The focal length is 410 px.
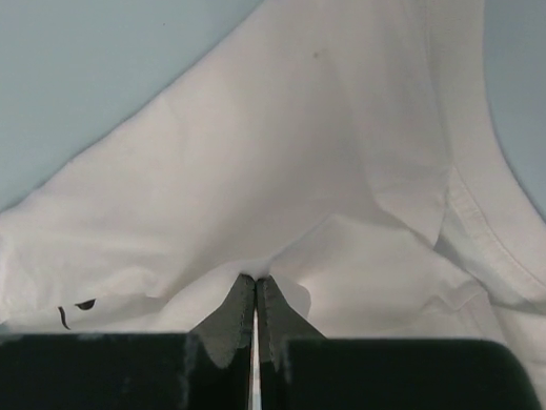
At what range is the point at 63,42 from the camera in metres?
0.279

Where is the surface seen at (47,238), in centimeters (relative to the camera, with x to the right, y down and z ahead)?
(-22.4, 3.3, 39.8)

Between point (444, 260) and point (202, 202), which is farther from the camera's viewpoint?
point (202, 202)

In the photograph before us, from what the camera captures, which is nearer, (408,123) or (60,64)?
(408,123)

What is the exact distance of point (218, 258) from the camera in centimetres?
28.0

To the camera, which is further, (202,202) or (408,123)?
(202,202)

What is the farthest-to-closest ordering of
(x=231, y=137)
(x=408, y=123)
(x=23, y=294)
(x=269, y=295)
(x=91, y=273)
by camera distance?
(x=23, y=294) → (x=91, y=273) → (x=231, y=137) → (x=408, y=123) → (x=269, y=295)

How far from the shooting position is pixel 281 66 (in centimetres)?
20.4

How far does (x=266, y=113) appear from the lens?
0.218 metres

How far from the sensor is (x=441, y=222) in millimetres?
195

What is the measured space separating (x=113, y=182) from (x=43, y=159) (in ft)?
0.298

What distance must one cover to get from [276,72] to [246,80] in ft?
0.060

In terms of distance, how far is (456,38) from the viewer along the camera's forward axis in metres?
0.164

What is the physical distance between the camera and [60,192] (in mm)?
353

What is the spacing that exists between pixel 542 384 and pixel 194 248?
0.214 meters

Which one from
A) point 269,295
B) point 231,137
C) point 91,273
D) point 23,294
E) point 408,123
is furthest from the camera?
point 23,294

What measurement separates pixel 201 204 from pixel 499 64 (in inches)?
7.07

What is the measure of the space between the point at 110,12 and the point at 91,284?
255 mm

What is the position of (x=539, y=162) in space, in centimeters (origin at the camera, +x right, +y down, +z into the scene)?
(10.7, -1.7, 16.8)

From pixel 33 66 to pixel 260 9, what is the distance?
20.6cm

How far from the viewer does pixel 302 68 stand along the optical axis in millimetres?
199

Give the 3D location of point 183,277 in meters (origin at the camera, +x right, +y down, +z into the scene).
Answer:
(-0.068, 0.055, 0.308)

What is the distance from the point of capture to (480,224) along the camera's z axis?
0.187 meters
